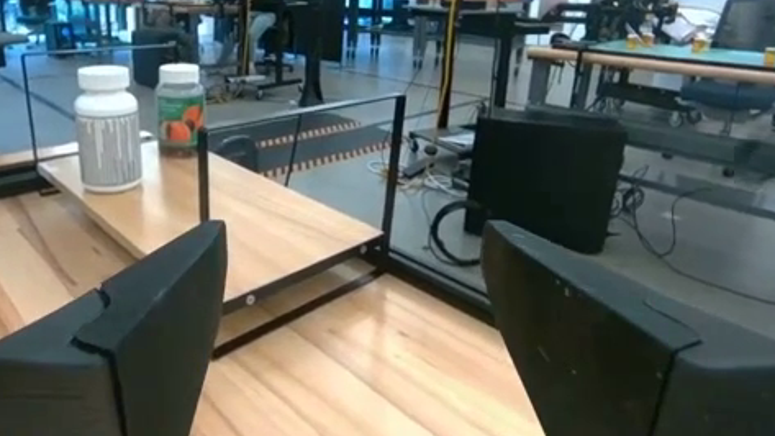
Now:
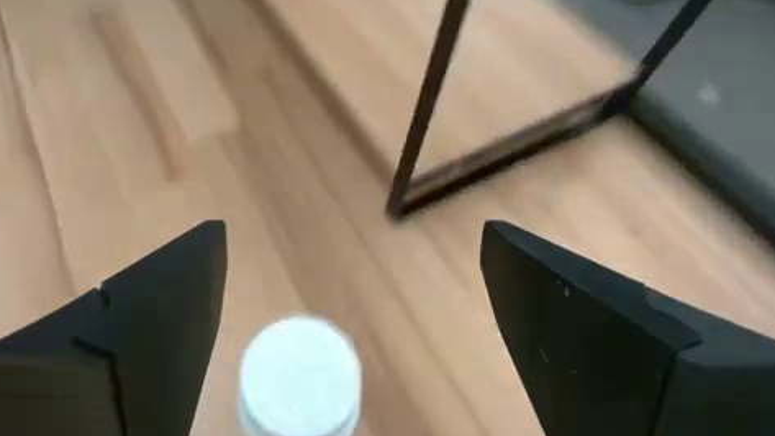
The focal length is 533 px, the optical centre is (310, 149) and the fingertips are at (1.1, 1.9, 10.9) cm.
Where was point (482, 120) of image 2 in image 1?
[270, 269]
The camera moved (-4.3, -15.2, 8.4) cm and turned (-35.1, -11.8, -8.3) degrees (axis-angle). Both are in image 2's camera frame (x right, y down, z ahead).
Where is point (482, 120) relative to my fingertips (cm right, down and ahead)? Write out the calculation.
Same point in image 1: (270, 269)
Lens distortion: small
With the camera's turn undone = (270, 269) rotated by (35.1, 11.8, 8.3) degrees = (392, -70)
Shift in y = -70 - 120 = -190 px
Pixels from centre = -70 - 149 = -219 px
Depth = (focal length * move down - pixels from centre * move ahead) / shift = (533 * (-15.2) - (-219) * 8.4) / (-190) = (-8101.6 - (-1839.6)) / (-190) = -6262 / (-190) = 33.0 cm
Right of the camera = (x - centre x) * depth / focal length = (482 - 310) * 33.0 / 533 = 10.6 cm
Down from the camera = (y - centre y) * depth / focal length = (120 - 149) * 33.0 / 533 = -1.8 cm
From the fingertips = (right, down, depth) - fingertips = (10.6, -1.8, 33.0) - (1.1, 1.9, 10.9) = (9.5, -3.7, 22.1) cm
Would closing now pinch that exact spot? no
